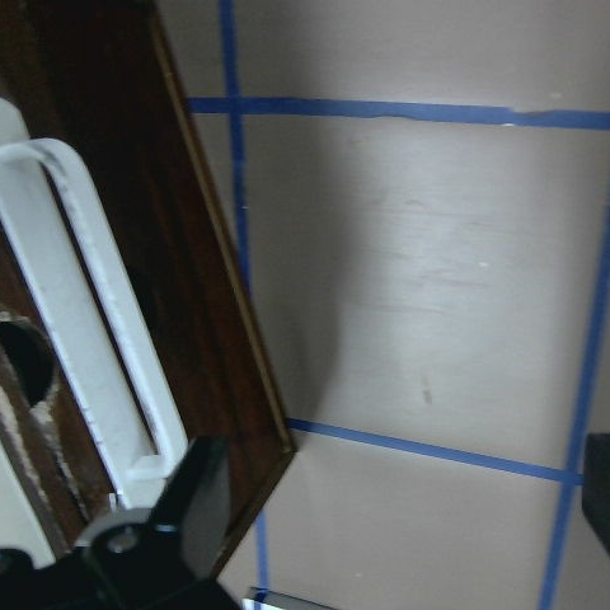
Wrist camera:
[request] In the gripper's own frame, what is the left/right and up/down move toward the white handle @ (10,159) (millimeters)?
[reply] left 159 millimeters; up 78 millimeters
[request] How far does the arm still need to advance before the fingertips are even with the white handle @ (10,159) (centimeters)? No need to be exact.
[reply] around 10 centimeters
